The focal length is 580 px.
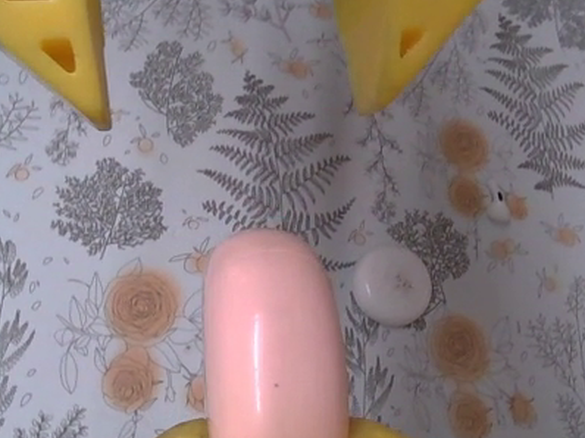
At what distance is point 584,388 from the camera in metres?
0.375

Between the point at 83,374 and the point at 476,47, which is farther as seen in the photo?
the point at 476,47

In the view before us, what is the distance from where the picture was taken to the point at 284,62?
398mm

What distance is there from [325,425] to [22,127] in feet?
1.012

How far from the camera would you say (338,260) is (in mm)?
356

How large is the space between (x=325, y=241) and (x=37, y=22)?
0.274m

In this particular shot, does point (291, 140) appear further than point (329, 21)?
No

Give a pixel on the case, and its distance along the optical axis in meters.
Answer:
[275,359], 0.075 meters

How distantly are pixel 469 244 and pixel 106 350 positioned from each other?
9.50 inches

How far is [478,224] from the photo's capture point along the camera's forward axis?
398 millimetres

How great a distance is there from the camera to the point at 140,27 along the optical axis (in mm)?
374

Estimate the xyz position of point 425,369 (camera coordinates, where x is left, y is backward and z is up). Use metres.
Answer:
(-0.080, -0.347, -0.091)

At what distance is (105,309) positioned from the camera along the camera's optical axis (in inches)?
11.95

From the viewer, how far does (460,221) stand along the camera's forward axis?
394 mm

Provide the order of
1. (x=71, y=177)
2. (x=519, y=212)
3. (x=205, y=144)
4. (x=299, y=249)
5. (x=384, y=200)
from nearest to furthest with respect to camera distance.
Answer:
1. (x=299, y=249)
2. (x=71, y=177)
3. (x=205, y=144)
4. (x=384, y=200)
5. (x=519, y=212)

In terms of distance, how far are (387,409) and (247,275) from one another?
276 millimetres

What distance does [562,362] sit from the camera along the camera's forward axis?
37.8 cm

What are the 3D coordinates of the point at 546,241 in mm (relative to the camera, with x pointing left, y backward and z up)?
(-178, -410, -16)
